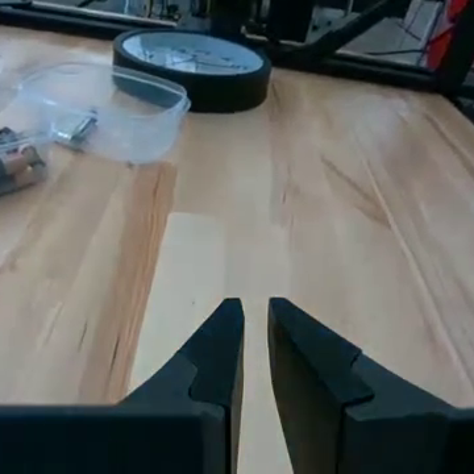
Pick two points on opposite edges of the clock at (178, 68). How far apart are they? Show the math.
Physical size ~ 17.9 cm
Edges: (114, 57), (267, 84)
Apparent size = sqrt((267 - 114)**2 + (84 - 57)**2) = 155 px
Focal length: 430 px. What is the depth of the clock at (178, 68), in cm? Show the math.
Distance = focal length * physical size / apparent size = 430 * 17.9 / 155 = 49.7 cm
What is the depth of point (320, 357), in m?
0.07
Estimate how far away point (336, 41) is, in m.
0.64
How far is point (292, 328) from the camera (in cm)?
8.5
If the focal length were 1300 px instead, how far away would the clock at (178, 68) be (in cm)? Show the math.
Distance = focal length * physical size / apparent size = 1300 * 17.9 / 155 = 150.1 cm
